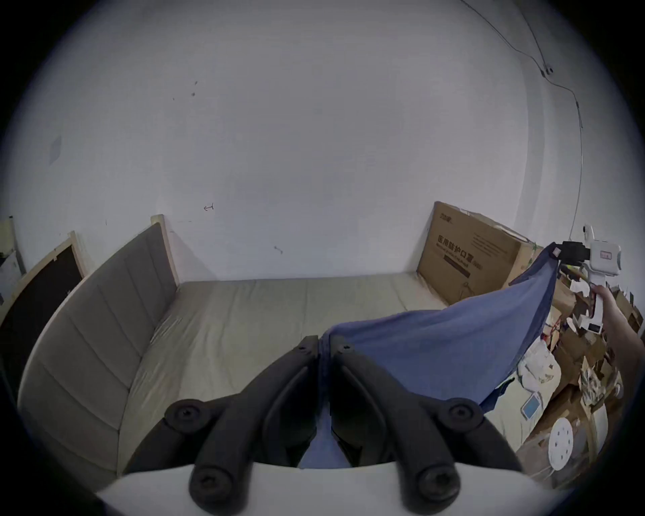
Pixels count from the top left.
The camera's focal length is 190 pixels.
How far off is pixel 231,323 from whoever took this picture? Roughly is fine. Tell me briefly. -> Approximately 0.69 metres.
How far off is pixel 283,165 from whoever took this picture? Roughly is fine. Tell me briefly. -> Approximately 0.76 metres.
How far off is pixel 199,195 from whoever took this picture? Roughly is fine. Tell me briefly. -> Approximately 0.72 metres.
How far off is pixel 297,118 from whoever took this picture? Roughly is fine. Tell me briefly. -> Approximately 0.67 metres.
